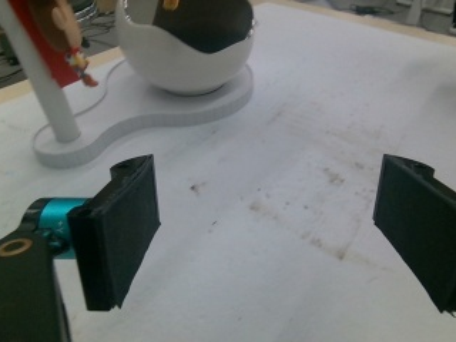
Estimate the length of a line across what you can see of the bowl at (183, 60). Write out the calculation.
Physical span ~ 12.3 cm
Edge pixels: (120, 47), (251, 47)
Apparent span = 251 - 120 = 131 px
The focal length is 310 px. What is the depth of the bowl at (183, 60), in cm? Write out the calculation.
Depth = focal length * physical span / apparent span = 310 * 12.3 / 131 = 29.1 cm
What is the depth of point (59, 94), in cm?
24.0
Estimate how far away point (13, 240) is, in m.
0.066
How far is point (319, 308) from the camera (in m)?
0.180
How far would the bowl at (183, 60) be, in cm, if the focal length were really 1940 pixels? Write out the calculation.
Depth = focal length * physical span / apparent span = 1940 * 12.3 / 131 = 182.2 cm
